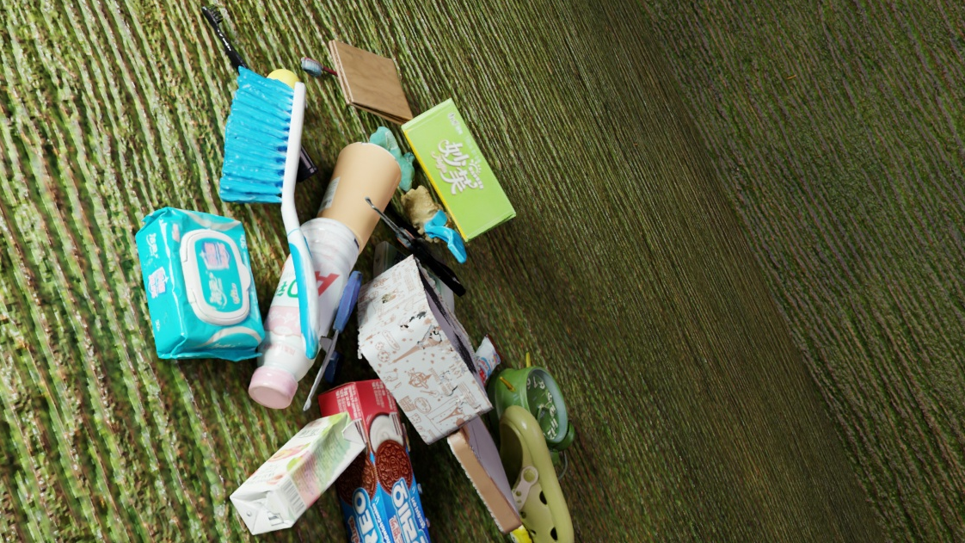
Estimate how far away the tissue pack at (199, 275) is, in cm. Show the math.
Edges: (196, 211), (196, 358)
Real size parallel to the image plane ≈ 12.7 cm
Size in pixels = 358 - 211 = 147 px
Focal length ≈ 790 px
Distance from the camera = focal length · real size / size in pixels = 790 · 12.7 / 147 = 68.3 cm
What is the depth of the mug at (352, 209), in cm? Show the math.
Edges: (356, 142), (360, 251)
Real size parallel to the image plane ≈ 12.2 cm
Size in pixels = √((360 - 356)² + (251 - 142)²) = 109 px
Distance from the camera = focal length · real size / size in pixels = 790 · 12.2 / 109 = 88.4 cm
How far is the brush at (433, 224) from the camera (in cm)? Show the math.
Edges: (409, 189), (461, 263)
Real size parallel to the image plane ≈ 10.5 cm
Size in pixels = √((461 - 409)² + (263 - 189)²) = 90 px
Distance from the camera = focal length · real size / size in pixels = 790 · 10.5 / 90 = 92.2 cm
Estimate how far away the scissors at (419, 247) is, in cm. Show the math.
Edges: (368, 197), (453, 292)
Real size parallel to the image plane ≈ 14.5 cm
Size in pixels = √((453 - 368)² + (292 - 197)²) = 127 px
Distance from the camera = focal length · real size / size in pixels = 790 · 14.5 / 127 = 90.2 cm
